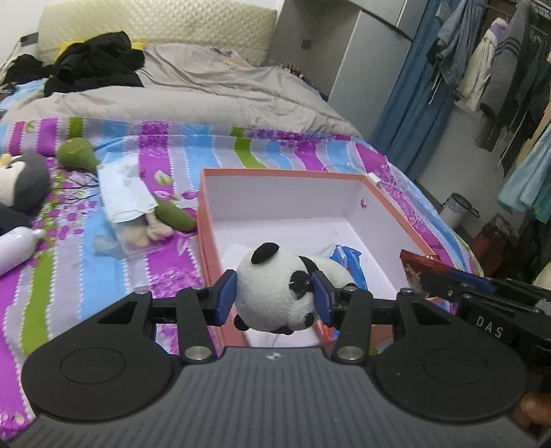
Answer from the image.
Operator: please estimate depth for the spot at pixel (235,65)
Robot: Estimated at 1.079 m.
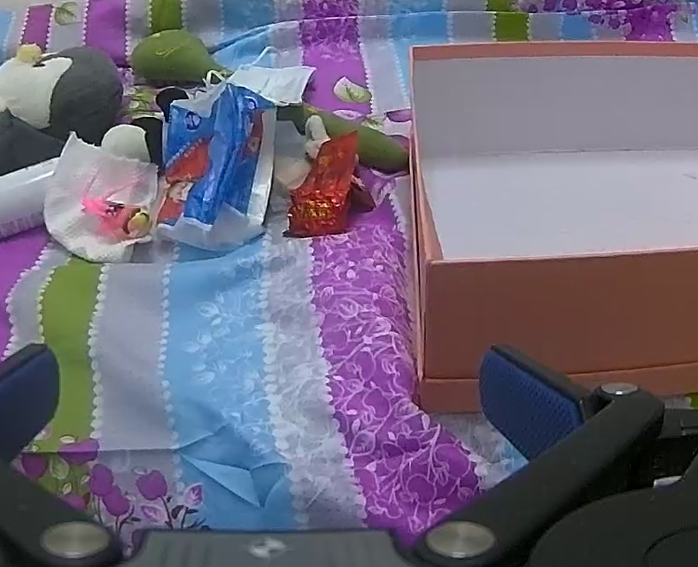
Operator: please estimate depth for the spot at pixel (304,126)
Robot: Estimated at 0.625 m.
